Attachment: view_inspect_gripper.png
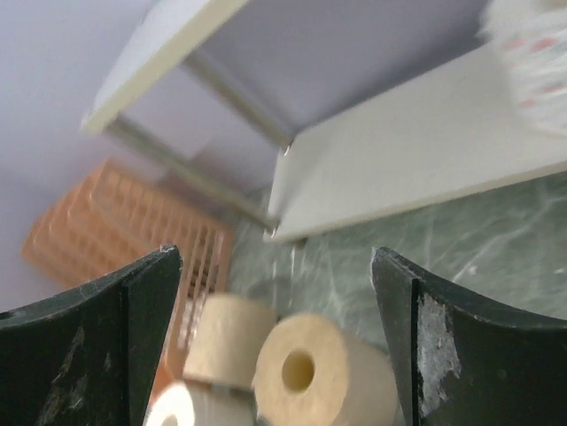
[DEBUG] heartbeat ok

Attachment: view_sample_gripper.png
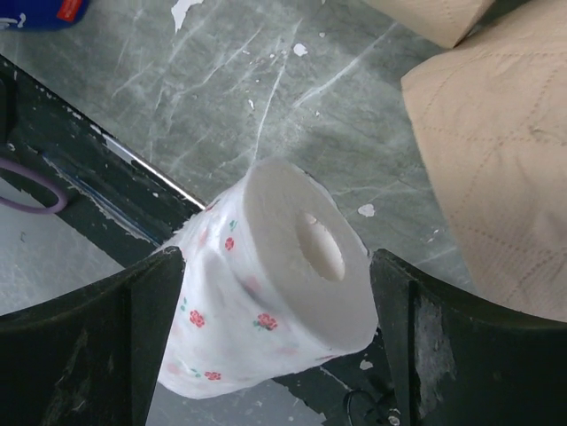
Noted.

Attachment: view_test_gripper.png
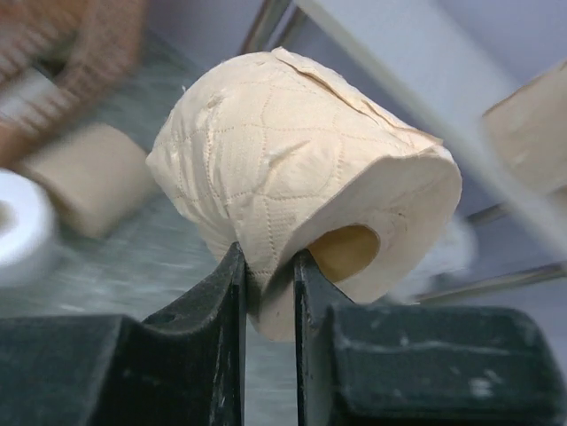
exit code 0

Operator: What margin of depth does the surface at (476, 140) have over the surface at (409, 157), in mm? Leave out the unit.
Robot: 245
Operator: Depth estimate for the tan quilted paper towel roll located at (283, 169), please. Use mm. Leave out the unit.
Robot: 116
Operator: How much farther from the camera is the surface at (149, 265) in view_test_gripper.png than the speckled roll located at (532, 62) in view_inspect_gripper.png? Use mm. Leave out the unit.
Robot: 222
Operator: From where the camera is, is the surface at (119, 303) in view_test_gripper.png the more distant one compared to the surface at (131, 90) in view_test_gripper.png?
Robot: Nope.
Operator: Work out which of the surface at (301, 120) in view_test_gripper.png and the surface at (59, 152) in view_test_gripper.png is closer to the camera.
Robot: surface at (301, 120) in view_test_gripper.png
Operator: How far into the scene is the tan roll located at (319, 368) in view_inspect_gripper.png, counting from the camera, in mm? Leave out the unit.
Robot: 322
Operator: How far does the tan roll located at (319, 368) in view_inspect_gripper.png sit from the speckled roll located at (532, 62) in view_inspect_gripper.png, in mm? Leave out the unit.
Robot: 315
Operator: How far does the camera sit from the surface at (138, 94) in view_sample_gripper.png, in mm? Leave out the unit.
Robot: 261
